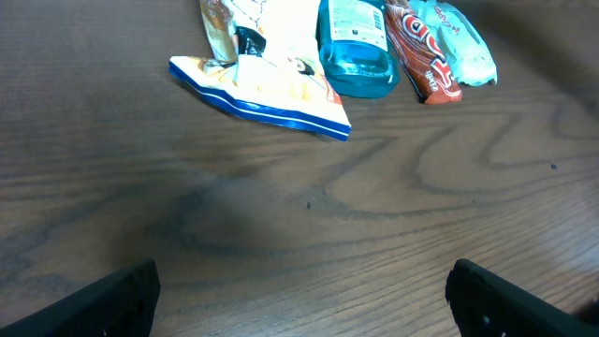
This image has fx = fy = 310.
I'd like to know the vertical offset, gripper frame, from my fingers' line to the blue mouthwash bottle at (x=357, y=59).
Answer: up 0.041 m
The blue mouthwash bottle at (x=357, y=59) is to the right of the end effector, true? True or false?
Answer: true
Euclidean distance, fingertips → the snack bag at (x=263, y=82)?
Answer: 0.140 m
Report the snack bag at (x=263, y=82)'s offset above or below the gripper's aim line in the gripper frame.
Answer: up 0.035 m
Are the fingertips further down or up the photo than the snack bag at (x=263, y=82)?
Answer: down
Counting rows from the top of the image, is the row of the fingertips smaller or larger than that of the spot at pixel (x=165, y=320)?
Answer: smaller
